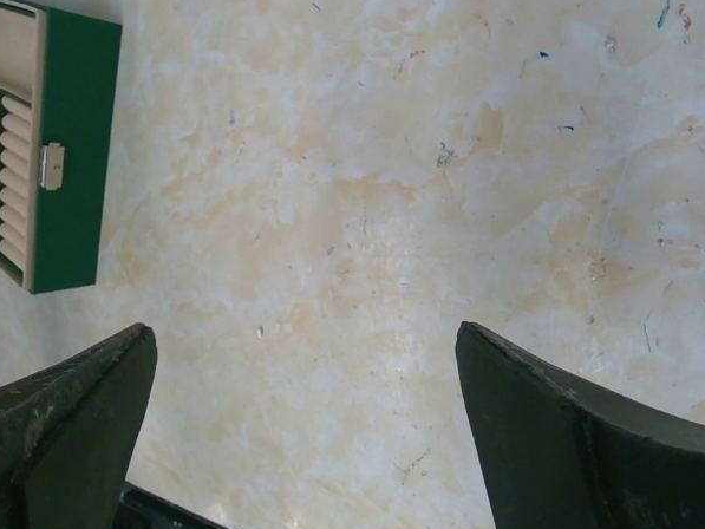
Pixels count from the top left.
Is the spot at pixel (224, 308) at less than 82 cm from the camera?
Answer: yes
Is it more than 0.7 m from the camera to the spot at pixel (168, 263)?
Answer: no
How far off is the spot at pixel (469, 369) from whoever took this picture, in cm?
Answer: 13.9 cm
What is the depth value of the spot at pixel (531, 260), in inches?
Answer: 9.6 in
